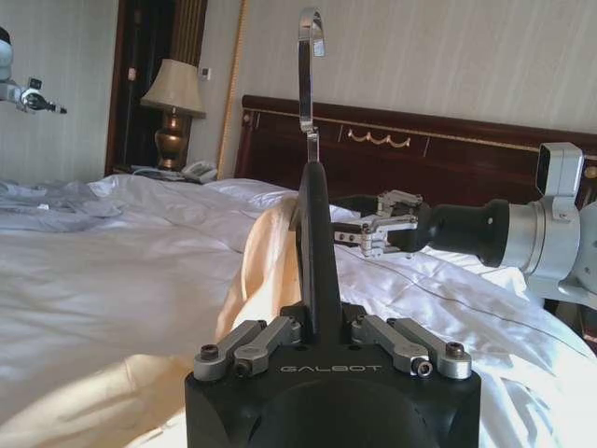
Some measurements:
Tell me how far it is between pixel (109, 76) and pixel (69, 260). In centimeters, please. 320.4 cm
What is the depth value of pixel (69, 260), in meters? 0.759 m
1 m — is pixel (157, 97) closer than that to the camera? Nope
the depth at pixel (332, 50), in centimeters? 208.5 cm
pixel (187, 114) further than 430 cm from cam Nope
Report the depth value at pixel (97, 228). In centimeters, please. 103.2 cm
